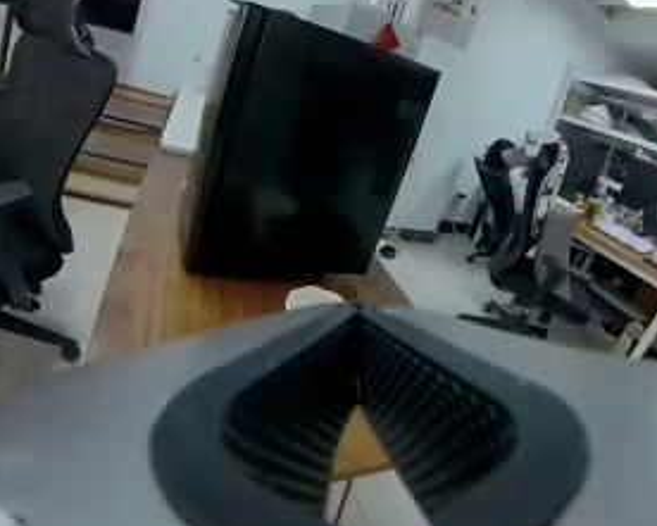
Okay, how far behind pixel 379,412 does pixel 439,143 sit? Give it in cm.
236 cm
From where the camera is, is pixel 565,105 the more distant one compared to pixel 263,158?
yes
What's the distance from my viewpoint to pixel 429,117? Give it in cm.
233 cm
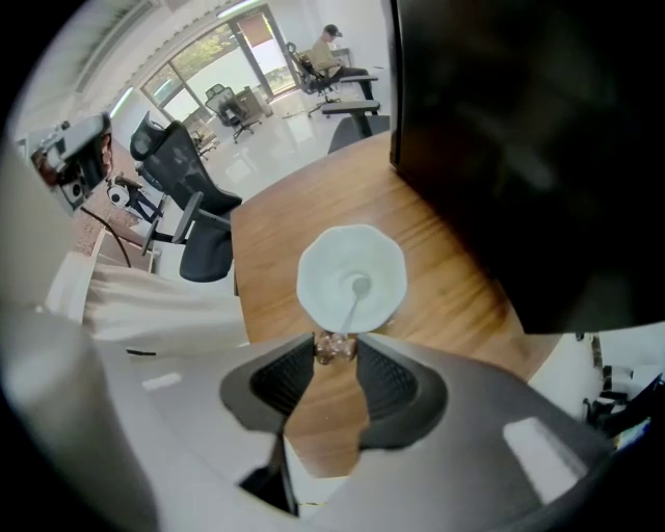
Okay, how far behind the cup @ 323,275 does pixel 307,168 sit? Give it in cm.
18 cm
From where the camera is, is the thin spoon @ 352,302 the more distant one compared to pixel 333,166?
no
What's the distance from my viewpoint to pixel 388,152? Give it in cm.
31 cm
